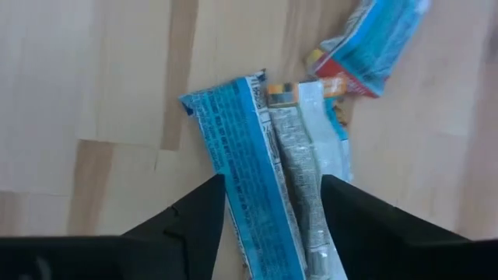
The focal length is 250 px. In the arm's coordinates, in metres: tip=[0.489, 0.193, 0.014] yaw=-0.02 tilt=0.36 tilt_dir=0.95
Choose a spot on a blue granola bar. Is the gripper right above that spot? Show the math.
Blue granola bar: at (253, 183)
Spot straight below the gripper: (273, 183)
Gap right in the picture: about -0.009 m
Gap up in the picture: about 0.001 m
Picture right, in the arm's axes = (cos(yaw), sin(yaw)) = (cos(-0.02), sin(-0.02)) = (1.000, -0.020)
Picture up, in the arm's axes = (-sin(yaw), cos(yaw)) = (0.020, 1.000)
Move = gap right * picture right + gap up * picture up = -0.009 * (1.000, -0.020) + 0.001 * (0.020, 1.000) = (-0.009, 0.001) m
Target = tip + move = (0.489, 0.193) + (-0.009, 0.001) = (0.480, 0.194) m
Distance to move = sqrt((-0.009)^2 + 0.001^2) = 0.009 m
Lined up (within 0.02 m)? 0.009 < 0.02, so yes
